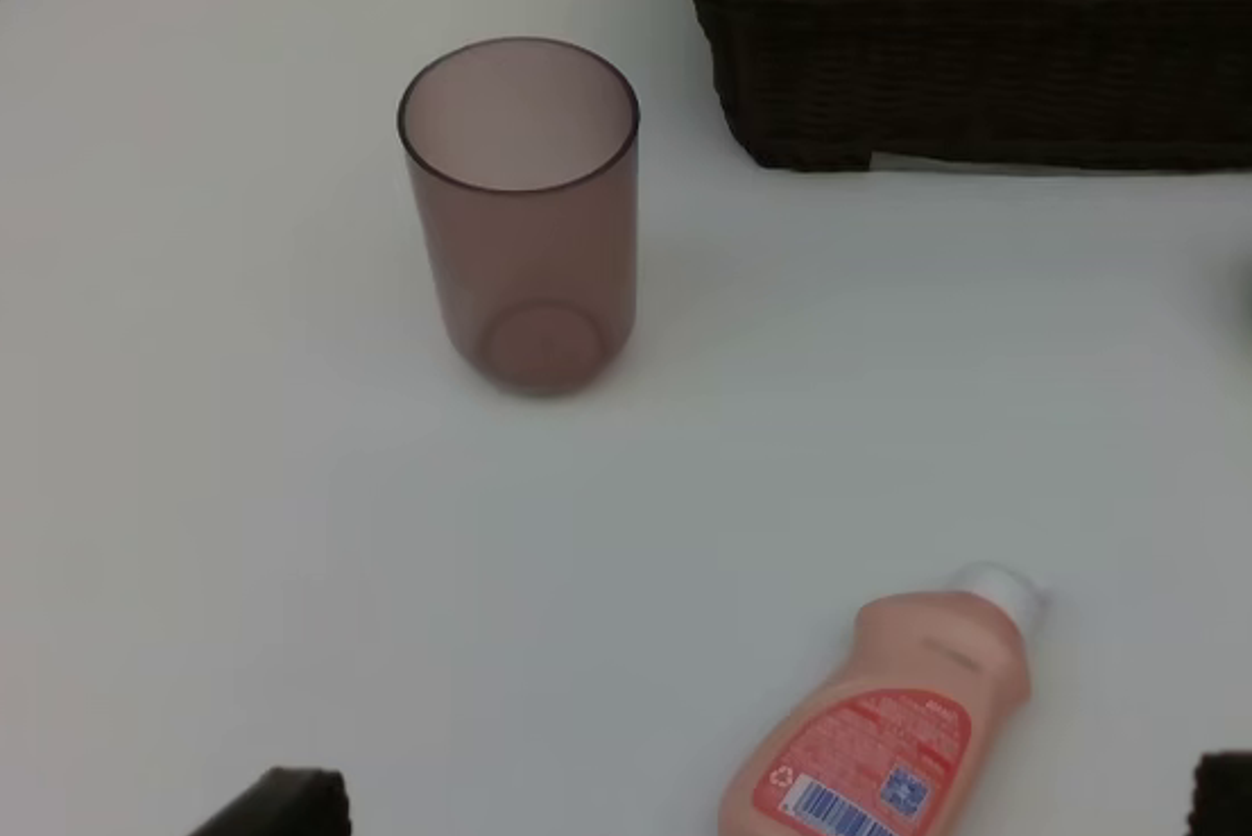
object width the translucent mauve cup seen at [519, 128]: 63 mm
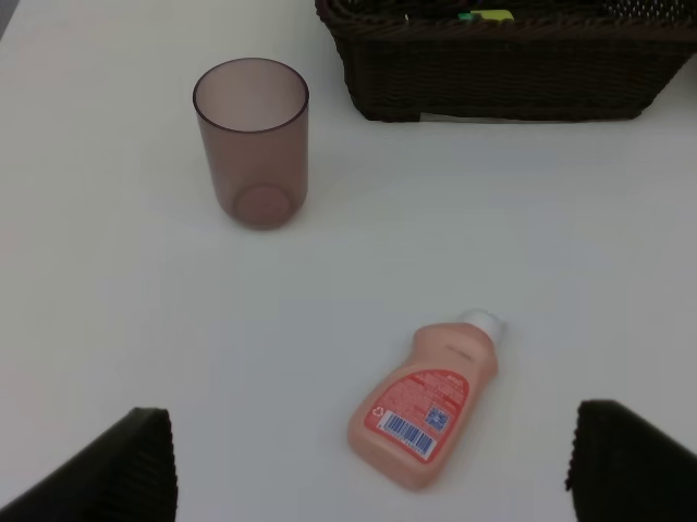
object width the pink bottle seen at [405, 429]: 47 mm
